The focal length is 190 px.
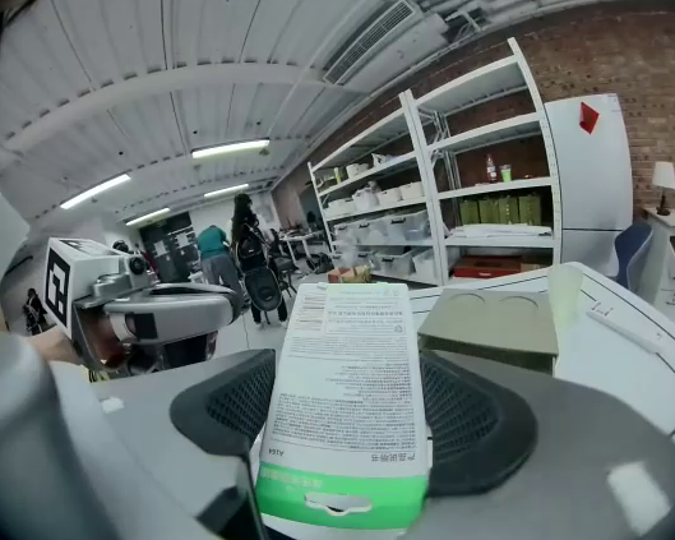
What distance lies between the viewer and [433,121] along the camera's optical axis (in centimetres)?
164.9

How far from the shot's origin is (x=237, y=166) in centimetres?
409.1

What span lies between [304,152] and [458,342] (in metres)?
4.595

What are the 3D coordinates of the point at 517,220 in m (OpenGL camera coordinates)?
(1.490, 0.391, -1.203)

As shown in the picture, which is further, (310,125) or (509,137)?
(310,125)

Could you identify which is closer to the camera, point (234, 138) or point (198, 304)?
point (198, 304)

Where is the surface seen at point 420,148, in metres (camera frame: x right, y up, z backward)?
(0.726, 1.061, -1.423)

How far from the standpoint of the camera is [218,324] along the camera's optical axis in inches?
5.25

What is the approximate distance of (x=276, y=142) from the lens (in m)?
3.453

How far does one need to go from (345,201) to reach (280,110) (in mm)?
1641

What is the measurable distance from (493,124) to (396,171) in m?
1.435

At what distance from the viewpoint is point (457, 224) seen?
194.0cm

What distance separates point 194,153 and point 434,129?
321.3cm

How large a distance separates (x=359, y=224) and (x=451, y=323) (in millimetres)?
2066

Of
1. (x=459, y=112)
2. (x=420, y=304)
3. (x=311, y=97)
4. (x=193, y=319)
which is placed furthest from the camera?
(x=311, y=97)

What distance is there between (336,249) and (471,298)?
3125mm

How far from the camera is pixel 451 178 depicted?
1779 mm

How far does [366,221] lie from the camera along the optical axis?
2149 mm

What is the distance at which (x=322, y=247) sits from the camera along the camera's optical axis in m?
4.491

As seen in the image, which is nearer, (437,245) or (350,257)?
(437,245)

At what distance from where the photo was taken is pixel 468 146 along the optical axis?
1.408 meters

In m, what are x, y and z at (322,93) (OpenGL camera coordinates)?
(-0.254, 2.586, -2.204)

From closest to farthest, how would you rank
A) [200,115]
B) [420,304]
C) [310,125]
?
[420,304]
[200,115]
[310,125]
